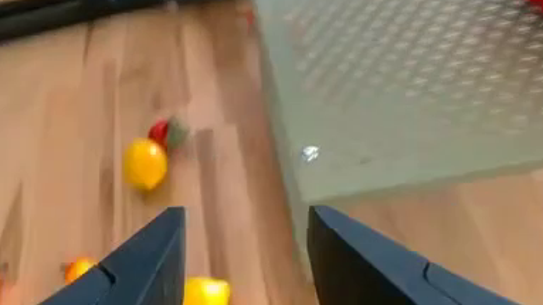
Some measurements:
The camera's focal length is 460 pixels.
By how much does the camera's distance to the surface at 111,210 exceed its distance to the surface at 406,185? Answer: That's about 0.179 metres.
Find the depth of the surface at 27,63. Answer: Around 0.560 metres.
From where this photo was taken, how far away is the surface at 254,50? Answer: Somewhere near 0.529 metres.
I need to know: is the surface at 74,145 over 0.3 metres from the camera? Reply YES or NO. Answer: YES
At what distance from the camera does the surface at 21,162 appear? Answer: Its depth is about 0.473 metres.
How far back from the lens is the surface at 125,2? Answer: 0.581 metres or so.
